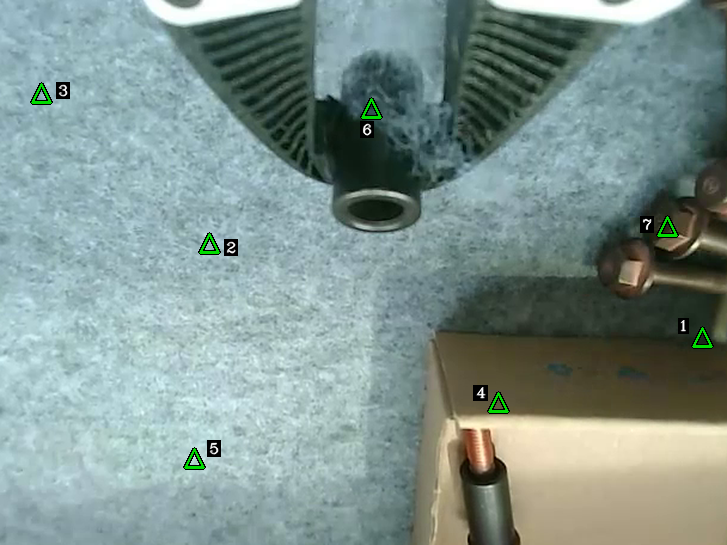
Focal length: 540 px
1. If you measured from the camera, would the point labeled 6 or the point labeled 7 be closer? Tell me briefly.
That would be the point labeled 6.
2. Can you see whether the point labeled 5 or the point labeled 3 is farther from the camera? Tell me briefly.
The point labeled 5, it's more distant.
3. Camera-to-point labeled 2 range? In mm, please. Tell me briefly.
About 189 millimetres.
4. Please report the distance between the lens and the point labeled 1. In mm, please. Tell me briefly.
Around 202 millimetres.
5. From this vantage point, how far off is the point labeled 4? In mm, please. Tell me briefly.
Somewhere near 159 millimetres.
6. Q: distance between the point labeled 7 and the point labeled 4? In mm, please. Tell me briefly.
Around 78 millimetres.
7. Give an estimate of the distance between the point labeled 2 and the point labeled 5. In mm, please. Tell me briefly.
About 95 millimetres, straight-line.
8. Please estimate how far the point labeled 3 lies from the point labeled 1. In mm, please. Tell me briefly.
Around 244 millimetres.
